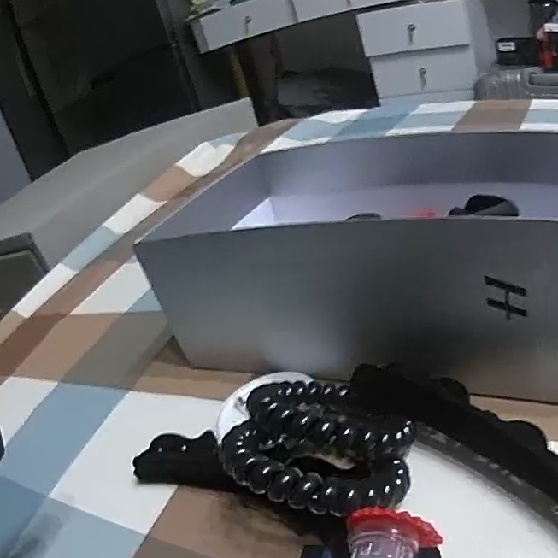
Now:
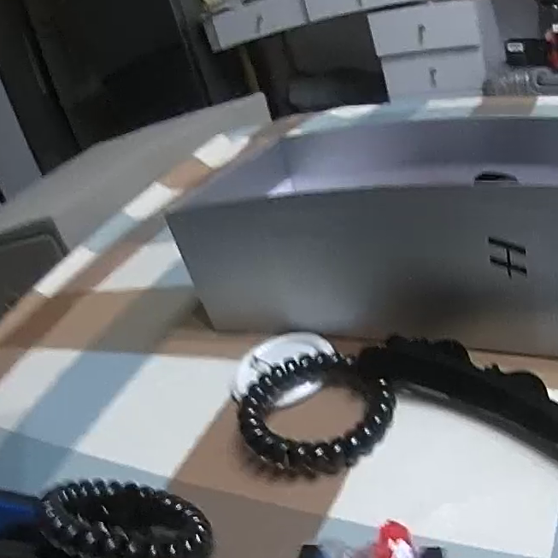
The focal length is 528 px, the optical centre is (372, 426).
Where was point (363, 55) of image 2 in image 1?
[352, 55]
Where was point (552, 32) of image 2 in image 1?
[544, 31]
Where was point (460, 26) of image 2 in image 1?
[450, 25]
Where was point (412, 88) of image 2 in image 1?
[401, 89]
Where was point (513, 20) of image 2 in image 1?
[504, 18]
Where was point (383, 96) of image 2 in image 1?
[372, 98]
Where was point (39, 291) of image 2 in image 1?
[17, 312]
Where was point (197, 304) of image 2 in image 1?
[172, 338]
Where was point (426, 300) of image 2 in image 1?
[416, 341]
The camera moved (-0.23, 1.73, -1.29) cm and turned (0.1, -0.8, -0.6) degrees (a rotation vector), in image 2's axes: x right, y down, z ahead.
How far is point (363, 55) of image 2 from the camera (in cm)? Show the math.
Match in image 1: (352, 55)
Lens distortion: too large to triangulate
Depth: about 172.3 cm
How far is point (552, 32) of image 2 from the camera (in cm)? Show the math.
Match in image 1: (544, 31)
Lens distortion: too large to triangulate
Depth: about 101.7 cm
